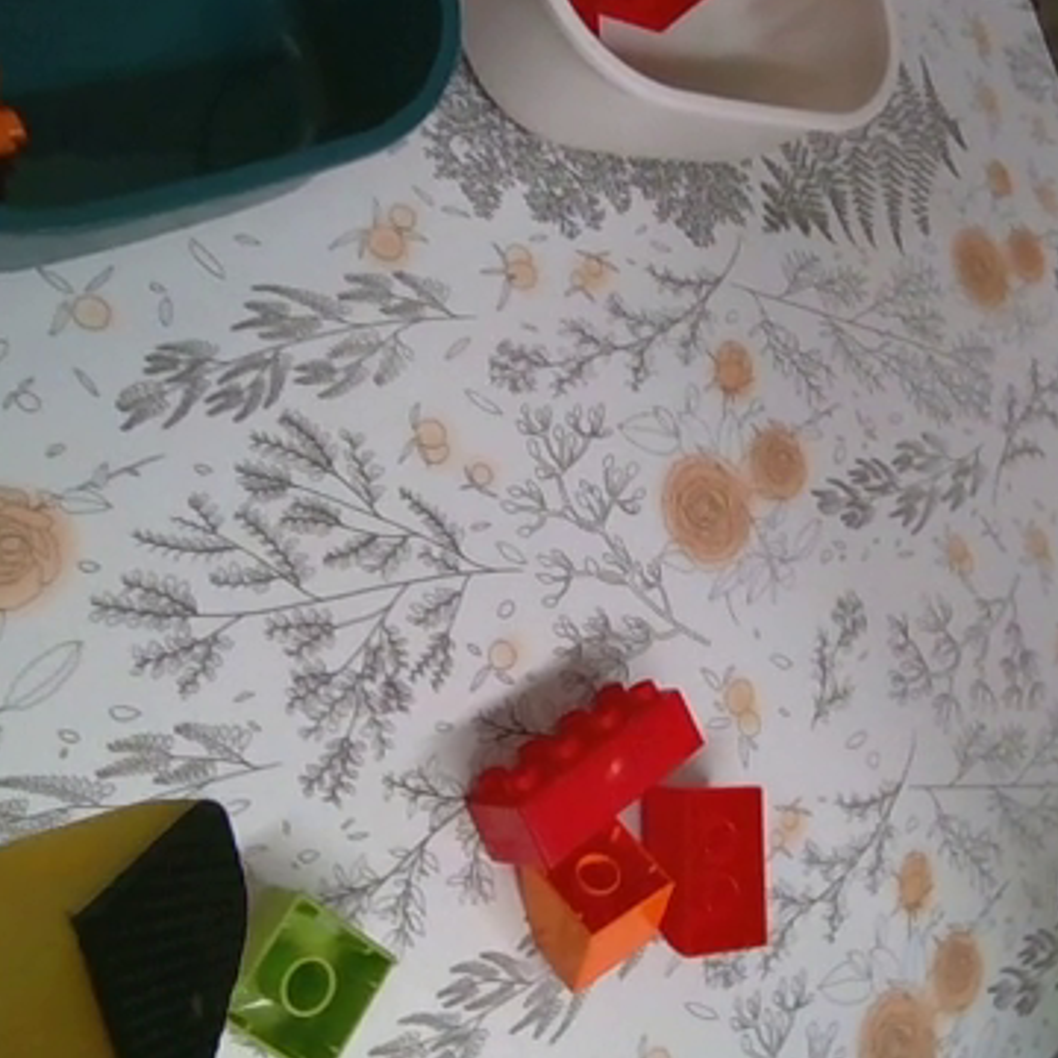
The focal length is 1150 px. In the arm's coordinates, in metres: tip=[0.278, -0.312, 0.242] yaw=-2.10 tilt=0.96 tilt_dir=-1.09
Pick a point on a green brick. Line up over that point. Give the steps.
Green brick: at (307, 988)
Going straight down, the gripper lands at: (65, 822)
Offset right in the image ~ 0.055 m
Offset up in the image ~ -0.039 m
Image right, in the arm's axes = (cos(yaw), sin(yaw)) = (cos(-2.10), sin(-2.10)) = (-0.505, -0.863)
Image up, in the arm's axes = (-sin(yaw), cos(yaw)) = (0.863, -0.505)
Move = offset right * image right + offset up * image up = 0.055 * (-0.505, -0.863) + (-0.039) * (0.863, -0.505) = (-0.061, -0.028) m
Target = tip + move = (0.278, -0.312) + (-0.061, -0.028) = (0.217, -0.340) m
Distance to move = sqrt((-0.061)**2 + (-0.028)**2) = 0.067 m
Lined up before moving (within 0.02 m)? 0.067 >= 0.02, so no
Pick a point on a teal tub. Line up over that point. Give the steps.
Teal tub: at (298, 107)
Going straight down, the gripper lands at: (65, 822)
Offset right in the image ~ 0.035 m
Offset up in the image ~ 0.199 m
Image right, in the arm's axes = (cos(yaw), sin(yaw)) = (cos(-2.10), sin(-2.10)) = (-0.505, -0.863)
Image up, in the arm's axes = (-sin(yaw), cos(yaw)) = (0.863, -0.505)
Move = offset right * image right + offset up * image up = 0.035 * (-0.505, -0.863) + 0.199 * (0.863, -0.505) = (0.154, -0.131) m
Target = tip + move = (0.278, -0.312) + (0.154, -0.131) = (0.432, -0.443) m
Distance to move = sqrt(0.154**2 + (-0.131)**2) = 0.202 m
Lined up before moving (within 0.02 m)? 0.202 >= 0.02, so no
